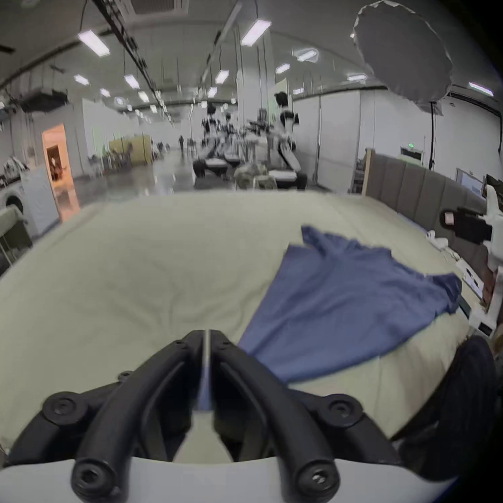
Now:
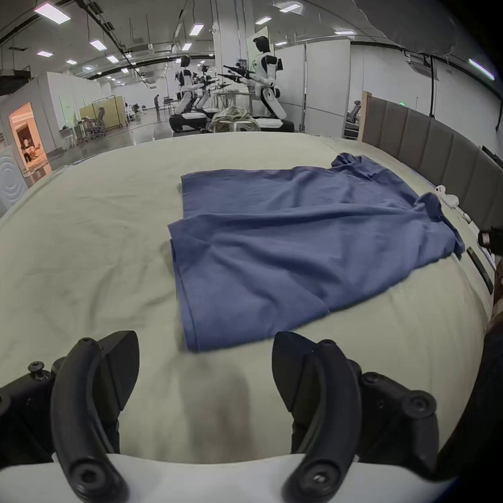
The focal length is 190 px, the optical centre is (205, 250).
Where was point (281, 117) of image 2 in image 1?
[296, 169]
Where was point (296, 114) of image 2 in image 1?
[309, 164]
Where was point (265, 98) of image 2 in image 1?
[281, 151]
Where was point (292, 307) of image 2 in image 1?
[287, 320]
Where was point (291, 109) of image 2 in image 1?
[305, 160]
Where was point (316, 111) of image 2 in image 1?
[328, 162]
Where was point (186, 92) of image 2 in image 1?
[210, 139]
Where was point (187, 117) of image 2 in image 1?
[209, 163]
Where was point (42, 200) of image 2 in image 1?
[96, 232]
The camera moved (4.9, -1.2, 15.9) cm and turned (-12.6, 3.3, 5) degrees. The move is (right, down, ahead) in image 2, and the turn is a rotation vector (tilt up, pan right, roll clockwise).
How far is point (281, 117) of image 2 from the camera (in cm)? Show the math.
Same point in image 1: (296, 169)
Lens distortion: too large to triangulate
Estimated depth ≈ 202.0 cm
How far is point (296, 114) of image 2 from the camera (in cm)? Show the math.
Same point in image 1: (309, 164)
Lens distortion: too large to triangulate
Estimated depth ≈ 268.3 cm
